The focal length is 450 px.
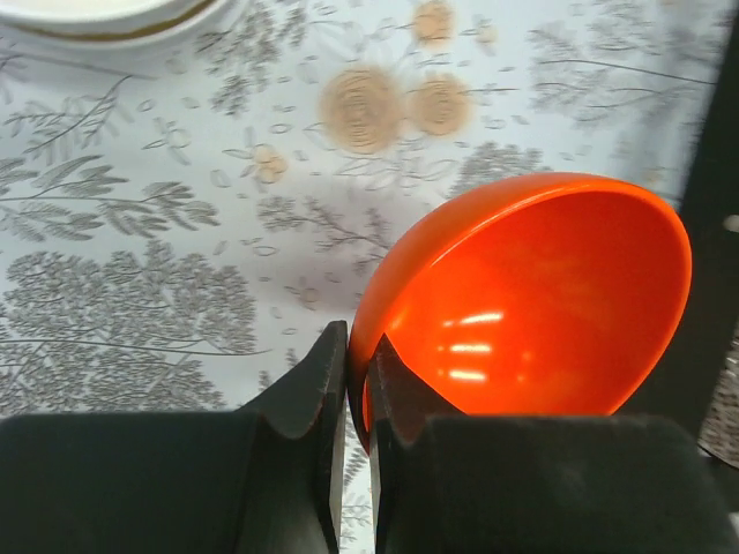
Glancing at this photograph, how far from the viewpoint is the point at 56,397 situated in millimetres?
207

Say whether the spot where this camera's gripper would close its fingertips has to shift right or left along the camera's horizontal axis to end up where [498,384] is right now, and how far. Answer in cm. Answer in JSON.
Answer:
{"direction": "right", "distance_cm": 5.3}

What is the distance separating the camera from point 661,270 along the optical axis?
0.139 m

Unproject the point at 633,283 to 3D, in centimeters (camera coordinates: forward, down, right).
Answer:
(14.6, 0.1, 8.9)

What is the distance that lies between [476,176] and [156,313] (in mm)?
175

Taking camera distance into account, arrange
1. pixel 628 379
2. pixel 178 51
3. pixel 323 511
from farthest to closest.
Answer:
1. pixel 178 51
2. pixel 628 379
3. pixel 323 511

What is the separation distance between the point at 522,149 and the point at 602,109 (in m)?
0.055

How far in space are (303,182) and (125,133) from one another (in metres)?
0.079

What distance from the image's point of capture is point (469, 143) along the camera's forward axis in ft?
0.773

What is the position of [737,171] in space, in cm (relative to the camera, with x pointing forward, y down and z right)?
(22.2, -5.5, 18.7)

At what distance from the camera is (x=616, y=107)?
255 millimetres

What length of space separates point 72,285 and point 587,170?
10.79 inches

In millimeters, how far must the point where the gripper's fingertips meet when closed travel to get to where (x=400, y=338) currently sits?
14

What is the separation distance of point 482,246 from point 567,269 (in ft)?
0.103

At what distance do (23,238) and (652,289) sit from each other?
24.1cm

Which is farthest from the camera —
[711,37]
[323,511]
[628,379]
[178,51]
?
[711,37]

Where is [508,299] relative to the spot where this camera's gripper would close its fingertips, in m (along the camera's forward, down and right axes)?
(0.013, -0.011, 0.055)

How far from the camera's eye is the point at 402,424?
72 mm

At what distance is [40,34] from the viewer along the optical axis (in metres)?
0.175

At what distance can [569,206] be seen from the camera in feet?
0.436

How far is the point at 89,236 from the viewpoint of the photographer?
7.71 inches

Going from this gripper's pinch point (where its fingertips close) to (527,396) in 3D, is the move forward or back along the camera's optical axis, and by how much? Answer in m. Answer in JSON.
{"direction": "forward", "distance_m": 0.020}

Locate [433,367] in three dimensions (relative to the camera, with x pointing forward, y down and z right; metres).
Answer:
(0.165, 0.031, 0.027)

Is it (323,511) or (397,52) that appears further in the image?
(397,52)

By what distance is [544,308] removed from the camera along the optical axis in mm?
163

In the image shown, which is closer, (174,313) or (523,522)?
(523,522)
